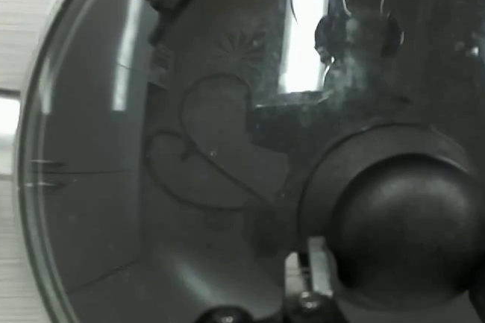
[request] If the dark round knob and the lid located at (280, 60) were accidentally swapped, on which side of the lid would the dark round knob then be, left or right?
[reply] left
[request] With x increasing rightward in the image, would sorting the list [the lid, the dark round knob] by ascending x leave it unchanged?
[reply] yes
